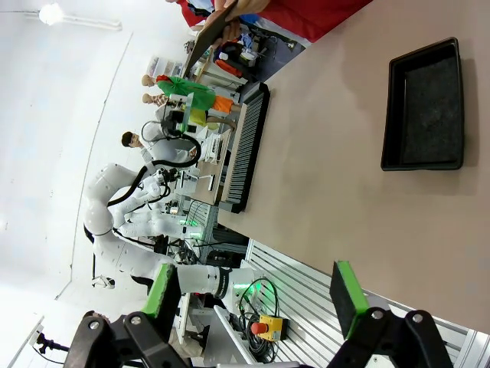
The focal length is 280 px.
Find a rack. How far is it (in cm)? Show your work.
Position in the image: (247, 145)
Edge pixels: (231, 211), (261, 83)
Apparent size = sqrt((261 - 231)**2 + (211 - 83)**2) = 131 px
True size ~ 47.7 cm
Distance from the camera = focal length * true size / apparent size = 280 * 47.7 / 131 = 102.0 cm
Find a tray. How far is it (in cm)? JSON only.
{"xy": [424, 107], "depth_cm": 32.7}
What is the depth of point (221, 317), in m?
1.15
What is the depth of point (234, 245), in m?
2.22
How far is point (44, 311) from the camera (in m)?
3.19
